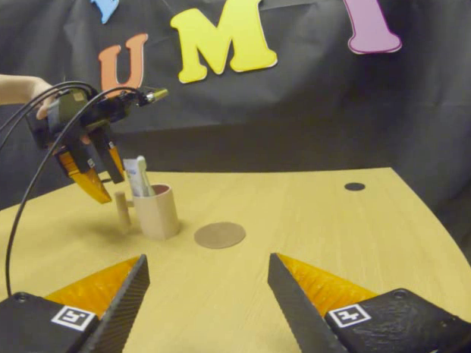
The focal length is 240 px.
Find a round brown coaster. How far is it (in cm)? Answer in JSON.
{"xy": [222, 234], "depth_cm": 41.7}
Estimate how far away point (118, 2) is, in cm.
92.4
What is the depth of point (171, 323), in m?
0.209
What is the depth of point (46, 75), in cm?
107.3
